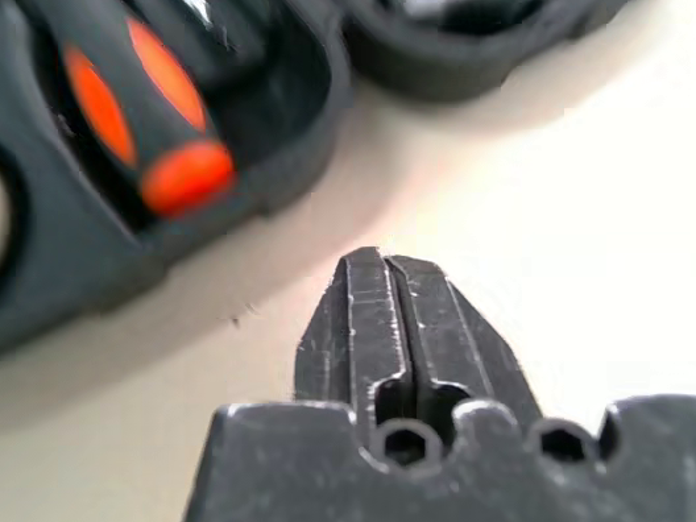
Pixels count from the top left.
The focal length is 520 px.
The estimated depth of the spot at pixel [152, 282] from the camera is 12.0 cm.
The image puts the spot at pixel [564, 398] at a depth of 12.0 cm.
The Euclidean distance from the spot at pixel [381, 98] to the spot at pixel [152, 282] measures 7.9 cm.
The image puts the spot at pixel [668, 152] at a depth of 14.4 cm.
In camera coordinates, the spot at pixel [191, 273] has a depth of 12.8 cm.
A straight line from the spot at pixel [668, 152] to the spot at pixel [214, 79] would be 12.5 cm long.
